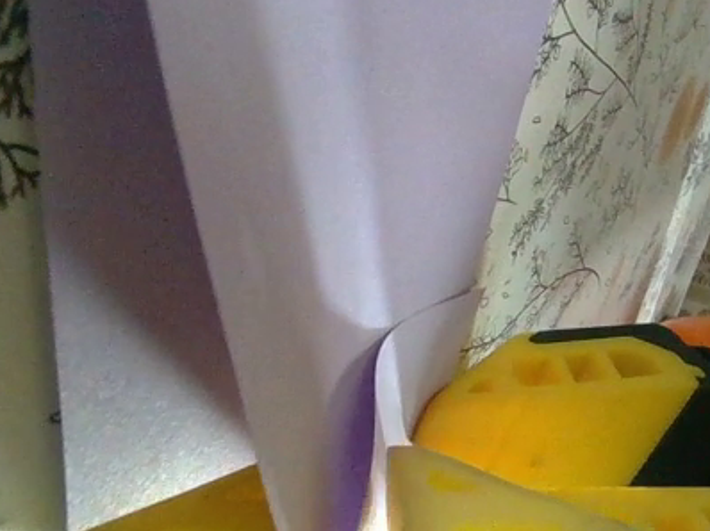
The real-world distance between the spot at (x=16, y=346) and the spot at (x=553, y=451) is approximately 13.2 cm.
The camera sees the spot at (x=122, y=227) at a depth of 6.7 cm.
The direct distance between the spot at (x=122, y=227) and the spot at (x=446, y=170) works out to 6.9 cm.
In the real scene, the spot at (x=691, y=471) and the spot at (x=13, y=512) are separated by 15.6 cm, point to point.
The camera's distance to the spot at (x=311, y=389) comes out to 11.0 cm.
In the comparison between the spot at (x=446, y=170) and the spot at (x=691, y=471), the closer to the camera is the spot at (x=446, y=170).
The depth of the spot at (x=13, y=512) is 7.1 cm.
